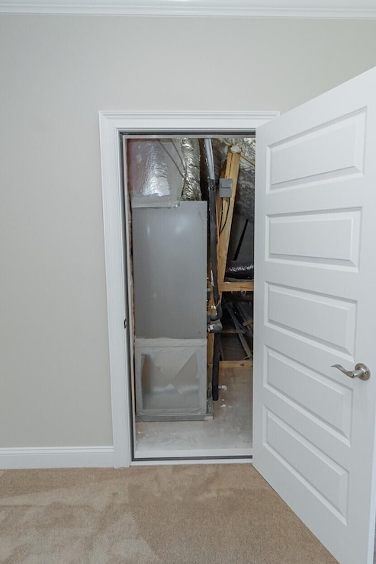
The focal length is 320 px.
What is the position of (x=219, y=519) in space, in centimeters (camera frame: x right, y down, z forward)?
(16, 113, 157)

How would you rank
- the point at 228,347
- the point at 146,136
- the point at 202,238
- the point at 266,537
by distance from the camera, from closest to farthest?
1. the point at 266,537
2. the point at 146,136
3. the point at 202,238
4. the point at 228,347

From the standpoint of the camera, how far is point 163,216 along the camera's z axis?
2.42m

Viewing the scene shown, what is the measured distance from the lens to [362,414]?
1.14 m

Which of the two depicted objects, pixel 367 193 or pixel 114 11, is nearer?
pixel 367 193

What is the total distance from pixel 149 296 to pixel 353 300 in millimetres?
1645

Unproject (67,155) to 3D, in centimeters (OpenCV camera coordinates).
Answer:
(-64, -68, 170)

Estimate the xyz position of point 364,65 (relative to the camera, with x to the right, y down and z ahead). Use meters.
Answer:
(0.93, -1.15, 1.56)

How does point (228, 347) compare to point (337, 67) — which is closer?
point (337, 67)

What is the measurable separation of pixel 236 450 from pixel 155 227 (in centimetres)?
163

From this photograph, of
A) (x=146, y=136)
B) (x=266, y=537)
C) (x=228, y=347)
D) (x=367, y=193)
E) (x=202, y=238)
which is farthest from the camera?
(x=228, y=347)

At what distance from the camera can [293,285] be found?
4.70 ft

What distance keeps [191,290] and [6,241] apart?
127 centimetres

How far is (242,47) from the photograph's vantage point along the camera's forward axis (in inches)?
61.9

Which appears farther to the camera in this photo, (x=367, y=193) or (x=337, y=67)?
(x=337, y=67)

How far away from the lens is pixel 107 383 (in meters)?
1.89

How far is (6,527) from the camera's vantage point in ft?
5.26

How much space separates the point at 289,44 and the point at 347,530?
88.0 inches

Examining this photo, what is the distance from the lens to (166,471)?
191 centimetres

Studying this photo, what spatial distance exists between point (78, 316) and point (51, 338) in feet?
0.66

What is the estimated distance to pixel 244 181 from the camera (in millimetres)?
3179

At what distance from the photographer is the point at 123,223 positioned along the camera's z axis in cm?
177

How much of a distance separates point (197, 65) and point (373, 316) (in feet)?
4.85
